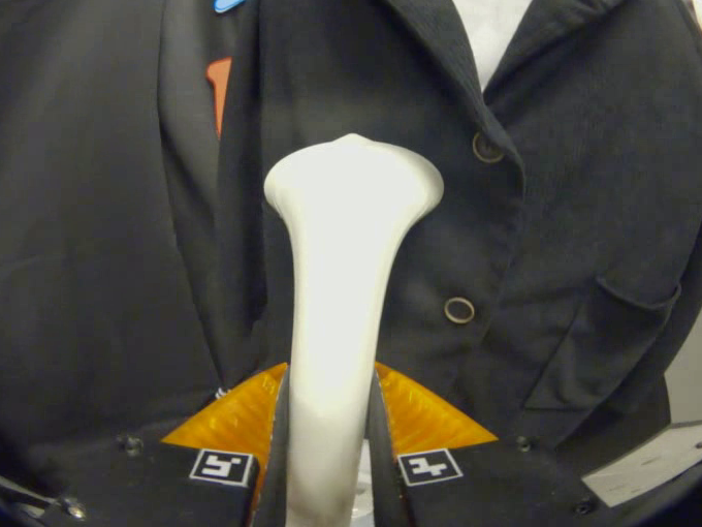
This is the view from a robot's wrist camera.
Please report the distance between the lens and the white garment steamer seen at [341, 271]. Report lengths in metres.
0.128m, roughly.
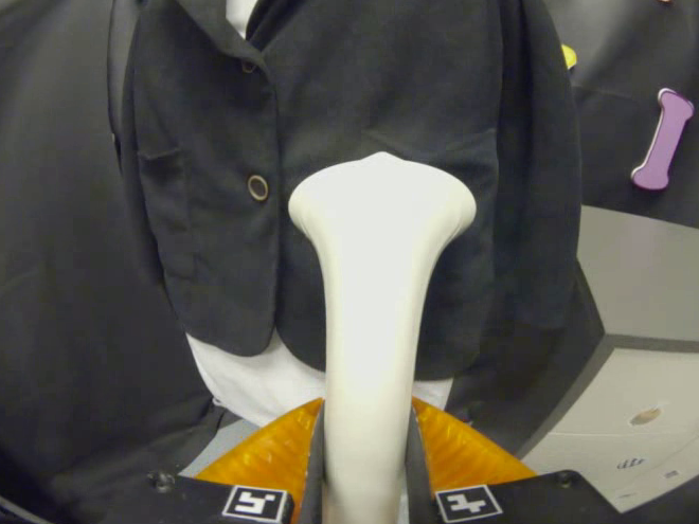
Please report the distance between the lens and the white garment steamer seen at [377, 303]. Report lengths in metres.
0.127m, roughly.
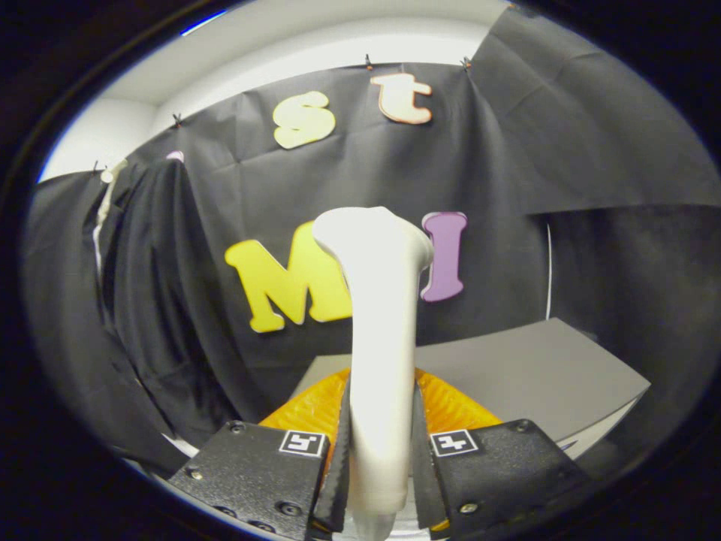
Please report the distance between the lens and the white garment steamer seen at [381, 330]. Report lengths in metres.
0.117m, roughly.
